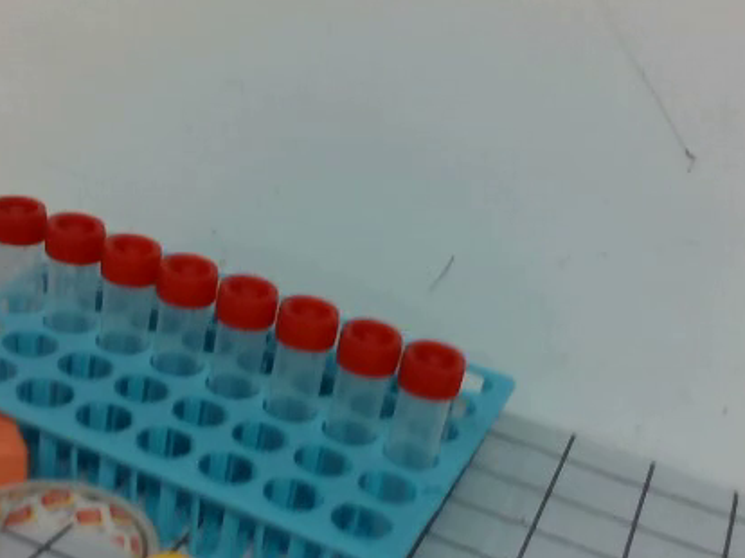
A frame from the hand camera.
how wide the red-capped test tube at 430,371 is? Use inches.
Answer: 0.8
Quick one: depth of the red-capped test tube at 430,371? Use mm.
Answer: 446
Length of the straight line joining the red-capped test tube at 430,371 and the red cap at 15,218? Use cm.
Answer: 20.2
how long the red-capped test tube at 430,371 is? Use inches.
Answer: 2.2
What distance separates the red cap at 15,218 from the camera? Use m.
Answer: 0.495
